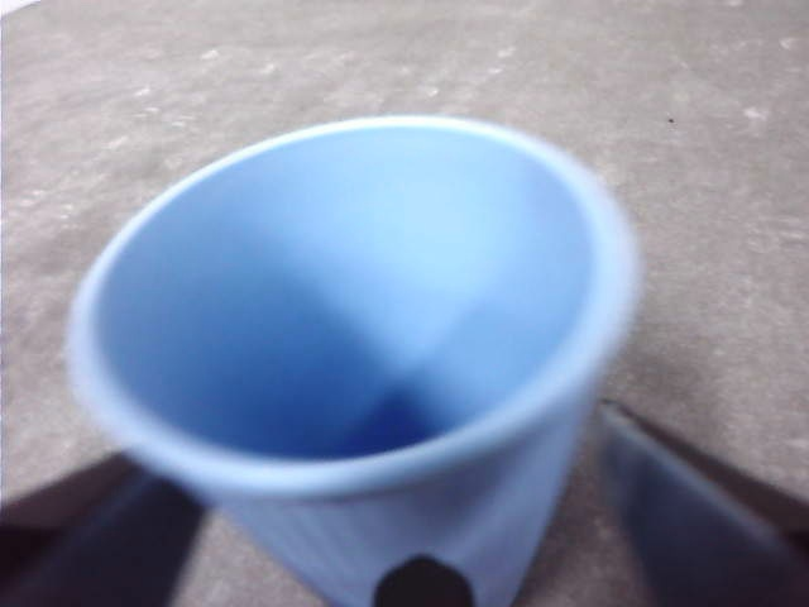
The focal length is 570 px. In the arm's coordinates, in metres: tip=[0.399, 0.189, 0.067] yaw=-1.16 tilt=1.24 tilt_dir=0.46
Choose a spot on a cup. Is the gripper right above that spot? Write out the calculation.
Cup: pixel (352, 334)
Where the gripper would land: (434, 523)
Gap right in the picture ≈ -0.013 m
Gap up in the picture ≈ 0.011 m
Picture right, in the arm's axes = (cos(yaw), sin(yaw)) = (cos(-1.16), sin(-1.16)) = (0.399, -0.917)
Picture up, in the arm's axes = (-sin(yaw), cos(yaw)) = (0.917, 0.399)
Move = gap right · picture right + gap up · picture up = -0.013 · (0.399, -0.917) + 0.011 · (0.917, 0.399) = (0.005, 0.016) m
Goal = tip + move = (0.399, 0.189) + (0.005, 0.016) = (0.404, 0.205) m
Distance to move = √(0.005² + 0.016²) = 0.017 m
Lined up (within 0.02 m)? 0.017 < 0.02, so yes
